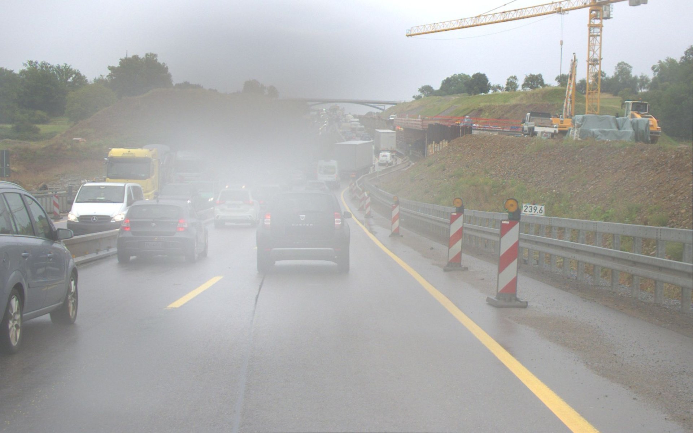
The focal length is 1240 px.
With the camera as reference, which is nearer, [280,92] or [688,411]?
[688,411]

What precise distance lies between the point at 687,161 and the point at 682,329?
34.3 meters

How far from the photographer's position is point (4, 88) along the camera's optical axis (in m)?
10.3

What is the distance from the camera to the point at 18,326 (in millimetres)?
10300

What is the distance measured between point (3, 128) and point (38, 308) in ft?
5.02

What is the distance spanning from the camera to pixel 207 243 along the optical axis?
86.8 ft

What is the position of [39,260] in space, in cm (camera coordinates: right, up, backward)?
(-257, -41, -1042)

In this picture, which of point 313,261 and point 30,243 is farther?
point 313,261

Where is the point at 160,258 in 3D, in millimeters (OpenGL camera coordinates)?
(-3883, -981, -26179)

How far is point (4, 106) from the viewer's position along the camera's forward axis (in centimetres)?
1037

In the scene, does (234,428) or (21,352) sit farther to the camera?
(21,352)

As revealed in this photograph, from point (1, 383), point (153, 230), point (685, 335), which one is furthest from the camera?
point (153, 230)

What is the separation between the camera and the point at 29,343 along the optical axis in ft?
34.1

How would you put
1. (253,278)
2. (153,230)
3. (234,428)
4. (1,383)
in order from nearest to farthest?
(234,428)
(1,383)
(253,278)
(153,230)

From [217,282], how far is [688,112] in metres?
8.52

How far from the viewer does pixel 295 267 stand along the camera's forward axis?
2307 centimetres

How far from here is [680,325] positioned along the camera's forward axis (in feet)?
51.0

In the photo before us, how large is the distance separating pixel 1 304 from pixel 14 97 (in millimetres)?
1723

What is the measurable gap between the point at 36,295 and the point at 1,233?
986 mm

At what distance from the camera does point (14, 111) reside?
1036cm

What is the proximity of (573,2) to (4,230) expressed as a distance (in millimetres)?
9278

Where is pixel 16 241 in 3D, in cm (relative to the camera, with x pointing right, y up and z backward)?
(-278, -25, -1049)

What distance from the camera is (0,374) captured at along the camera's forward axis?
1030 centimetres
